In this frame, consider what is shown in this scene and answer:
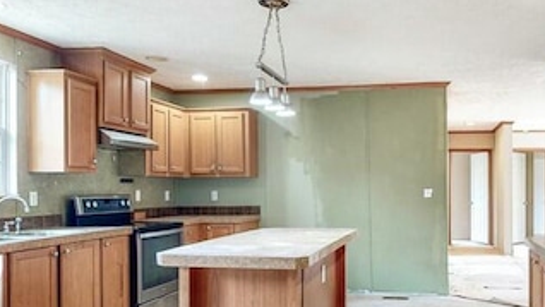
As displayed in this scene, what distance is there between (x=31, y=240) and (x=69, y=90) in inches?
52.2

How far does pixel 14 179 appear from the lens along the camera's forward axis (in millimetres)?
4255

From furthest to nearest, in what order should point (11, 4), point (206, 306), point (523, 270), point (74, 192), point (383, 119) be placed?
point (523, 270), point (383, 119), point (74, 192), point (11, 4), point (206, 306)

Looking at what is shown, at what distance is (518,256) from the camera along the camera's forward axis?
8.63 meters

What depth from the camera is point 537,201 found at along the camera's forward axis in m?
9.80

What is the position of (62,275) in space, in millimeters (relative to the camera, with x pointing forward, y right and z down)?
(3803, -1367, 826)

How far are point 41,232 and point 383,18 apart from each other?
282 centimetres

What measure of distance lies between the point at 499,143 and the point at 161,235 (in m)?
6.54

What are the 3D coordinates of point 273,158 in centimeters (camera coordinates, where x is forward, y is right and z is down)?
(625, 4, 7)

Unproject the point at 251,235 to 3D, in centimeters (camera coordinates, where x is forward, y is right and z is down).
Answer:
(342, -12, 53)

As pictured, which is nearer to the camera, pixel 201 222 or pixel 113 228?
pixel 113 228

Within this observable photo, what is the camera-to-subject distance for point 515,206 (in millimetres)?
9925

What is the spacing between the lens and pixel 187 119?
246 inches

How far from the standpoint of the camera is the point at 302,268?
96.0 inches

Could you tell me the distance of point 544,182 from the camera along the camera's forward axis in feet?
30.8

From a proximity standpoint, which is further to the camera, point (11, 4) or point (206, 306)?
point (11, 4)

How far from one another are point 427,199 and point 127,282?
3121mm

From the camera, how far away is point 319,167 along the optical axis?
6059 millimetres

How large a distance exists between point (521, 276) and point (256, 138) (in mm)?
3943

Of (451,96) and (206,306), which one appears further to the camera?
(451,96)

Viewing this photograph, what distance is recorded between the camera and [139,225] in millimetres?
4820

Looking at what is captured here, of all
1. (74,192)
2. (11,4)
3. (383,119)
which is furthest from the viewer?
(383,119)

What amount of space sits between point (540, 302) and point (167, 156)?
4183 millimetres
